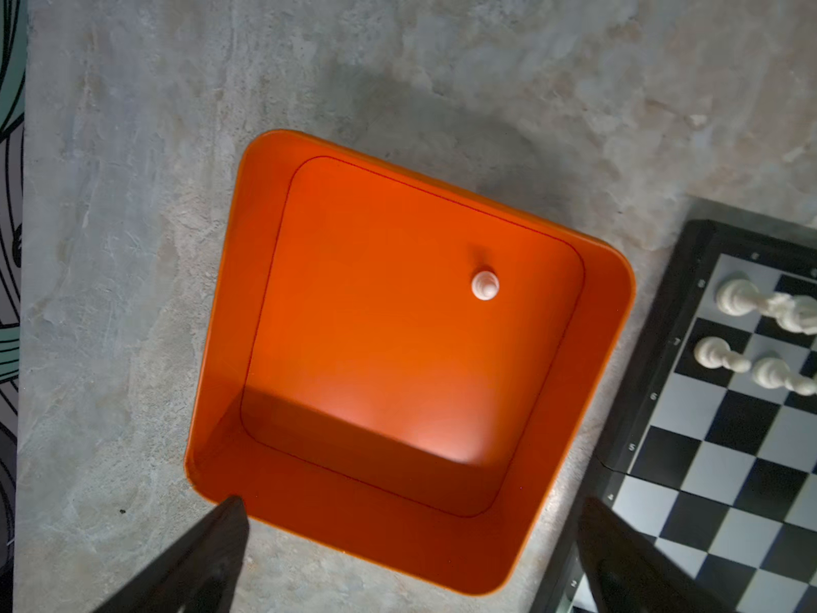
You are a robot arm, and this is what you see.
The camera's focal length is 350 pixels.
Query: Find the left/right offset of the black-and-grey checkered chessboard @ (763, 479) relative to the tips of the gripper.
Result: Right: 0.210 m
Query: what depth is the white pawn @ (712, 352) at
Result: 0.184 m
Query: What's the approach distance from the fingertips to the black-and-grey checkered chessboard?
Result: 0.077 m
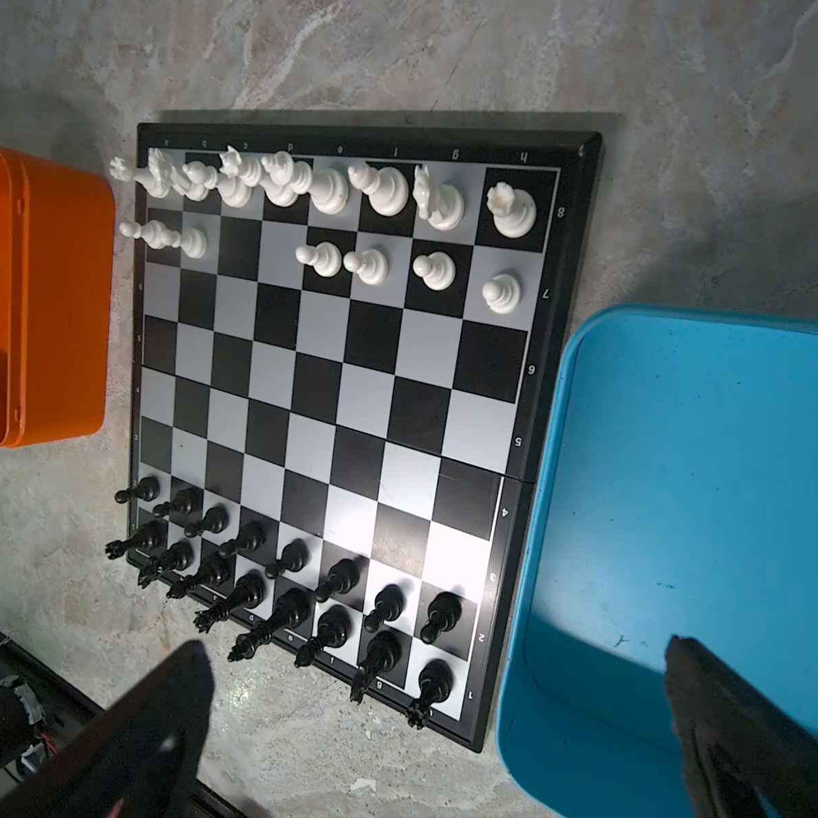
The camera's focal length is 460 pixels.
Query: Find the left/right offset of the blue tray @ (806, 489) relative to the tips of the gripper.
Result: Right: 0.149 m
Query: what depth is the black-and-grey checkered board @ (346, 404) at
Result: 0.248 m
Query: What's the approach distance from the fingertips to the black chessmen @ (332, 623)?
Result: 0.118 m
